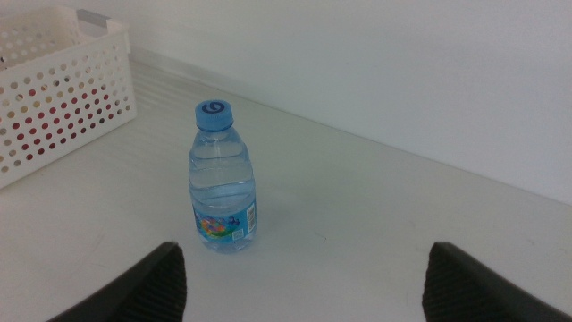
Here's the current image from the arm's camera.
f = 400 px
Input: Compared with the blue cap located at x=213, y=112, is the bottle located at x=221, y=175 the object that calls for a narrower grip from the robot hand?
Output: No
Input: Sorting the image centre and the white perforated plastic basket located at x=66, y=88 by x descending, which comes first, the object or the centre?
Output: The centre
